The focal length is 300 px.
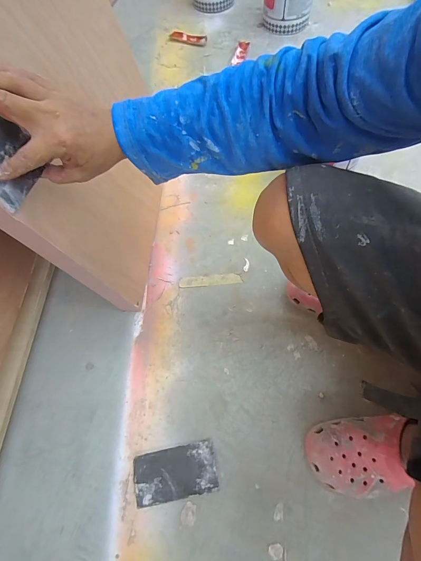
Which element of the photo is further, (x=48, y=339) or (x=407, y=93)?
(x=48, y=339)

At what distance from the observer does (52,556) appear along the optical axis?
47.9 centimetres

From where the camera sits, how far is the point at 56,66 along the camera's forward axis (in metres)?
0.414

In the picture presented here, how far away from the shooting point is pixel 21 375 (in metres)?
0.559

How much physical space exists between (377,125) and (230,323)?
0.435 metres

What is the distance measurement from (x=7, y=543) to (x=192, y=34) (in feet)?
4.716

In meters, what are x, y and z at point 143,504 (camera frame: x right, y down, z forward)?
(-0.111, 0.373, 0.494)

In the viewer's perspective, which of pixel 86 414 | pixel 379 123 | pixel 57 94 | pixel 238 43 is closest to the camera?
pixel 379 123

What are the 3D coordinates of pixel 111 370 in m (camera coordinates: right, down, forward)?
(-0.197, 0.180, 0.594)

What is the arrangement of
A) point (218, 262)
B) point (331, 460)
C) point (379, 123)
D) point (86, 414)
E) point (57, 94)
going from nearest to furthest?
point (379, 123) → point (57, 94) → point (331, 460) → point (86, 414) → point (218, 262)

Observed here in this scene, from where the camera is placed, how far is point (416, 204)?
309 mm

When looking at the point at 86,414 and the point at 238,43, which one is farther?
the point at 238,43

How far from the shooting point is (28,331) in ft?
1.956

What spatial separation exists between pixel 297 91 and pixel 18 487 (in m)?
0.724

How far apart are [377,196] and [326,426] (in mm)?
381

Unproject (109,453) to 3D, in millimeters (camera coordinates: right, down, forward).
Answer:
(-181, 312, 536)

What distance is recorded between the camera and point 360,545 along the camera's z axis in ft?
1.467

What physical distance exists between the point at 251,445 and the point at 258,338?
0.627 ft

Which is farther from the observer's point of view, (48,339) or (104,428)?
(48,339)

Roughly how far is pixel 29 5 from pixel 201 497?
755 millimetres

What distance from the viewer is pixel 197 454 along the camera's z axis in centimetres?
52.1

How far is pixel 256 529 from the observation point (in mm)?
474

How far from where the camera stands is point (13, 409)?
560 millimetres
